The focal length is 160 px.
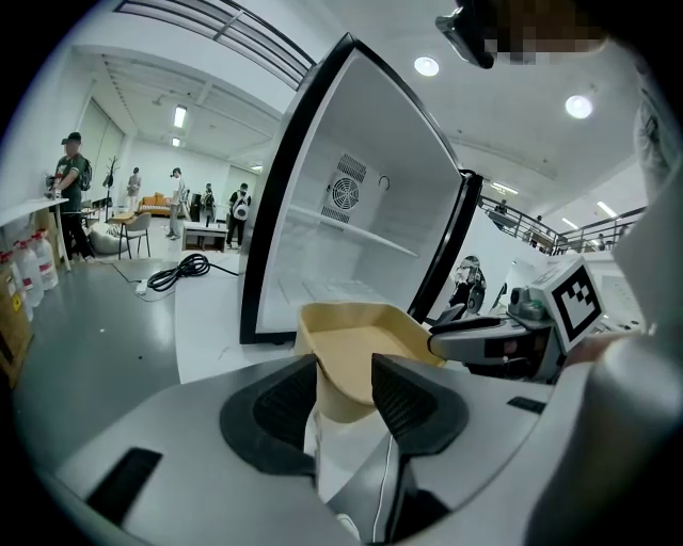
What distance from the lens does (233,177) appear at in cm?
355.9

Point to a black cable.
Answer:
(179,273)

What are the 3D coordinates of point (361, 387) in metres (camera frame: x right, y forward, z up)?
(0.014, 0.121, -0.097)

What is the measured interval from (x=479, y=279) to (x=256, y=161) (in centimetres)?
564.1

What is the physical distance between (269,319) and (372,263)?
38.2 cm

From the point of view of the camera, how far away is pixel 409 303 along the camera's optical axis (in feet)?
1.41

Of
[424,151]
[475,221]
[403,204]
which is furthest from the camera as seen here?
[475,221]

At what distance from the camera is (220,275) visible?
37.6cm

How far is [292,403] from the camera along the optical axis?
6.8 centimetres

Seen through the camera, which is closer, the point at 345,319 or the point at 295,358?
the point at 295,358

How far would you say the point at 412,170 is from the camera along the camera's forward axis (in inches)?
15.36

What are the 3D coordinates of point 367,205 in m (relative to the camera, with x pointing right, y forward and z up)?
(0.071, 0.463, 0.212)

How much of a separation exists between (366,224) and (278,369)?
47.9cm

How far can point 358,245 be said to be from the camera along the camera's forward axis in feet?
1.67

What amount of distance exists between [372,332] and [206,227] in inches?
99.69

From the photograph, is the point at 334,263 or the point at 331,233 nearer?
the point at 331,233

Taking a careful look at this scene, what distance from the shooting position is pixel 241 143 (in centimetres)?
272.8

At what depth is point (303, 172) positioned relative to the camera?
0.33 m
